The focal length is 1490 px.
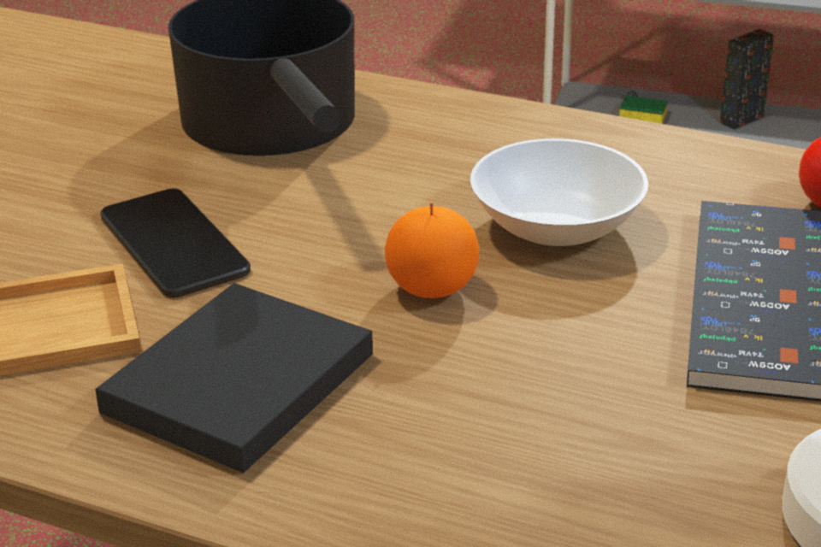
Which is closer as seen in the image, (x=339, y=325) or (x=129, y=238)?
(x=339, y=325)

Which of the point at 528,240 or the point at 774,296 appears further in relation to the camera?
the point at 528,240

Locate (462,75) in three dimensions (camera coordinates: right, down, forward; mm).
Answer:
(111, -424, 3194)

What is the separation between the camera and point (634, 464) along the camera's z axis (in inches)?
38.48

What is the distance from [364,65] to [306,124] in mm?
1930

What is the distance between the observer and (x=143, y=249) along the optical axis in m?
1.197

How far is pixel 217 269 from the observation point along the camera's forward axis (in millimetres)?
1170

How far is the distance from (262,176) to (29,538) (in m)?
0.892

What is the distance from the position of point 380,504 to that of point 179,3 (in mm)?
2772

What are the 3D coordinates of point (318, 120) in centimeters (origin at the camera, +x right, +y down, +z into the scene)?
(-7.1, -11.8, 115.0)

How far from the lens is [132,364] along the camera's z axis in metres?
1.041

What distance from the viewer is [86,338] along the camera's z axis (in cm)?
110.1

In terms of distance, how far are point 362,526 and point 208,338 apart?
210 millimetres

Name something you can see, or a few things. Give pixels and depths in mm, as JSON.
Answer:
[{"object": "box", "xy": [235, 375], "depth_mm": 1028}, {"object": "pot", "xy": [254, 88], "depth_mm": 1308}]

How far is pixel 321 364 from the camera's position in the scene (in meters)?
1.038

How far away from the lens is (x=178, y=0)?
11.710 ft

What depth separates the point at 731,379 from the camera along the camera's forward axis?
3.409 ft

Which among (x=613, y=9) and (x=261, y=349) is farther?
(x=613, y=9)
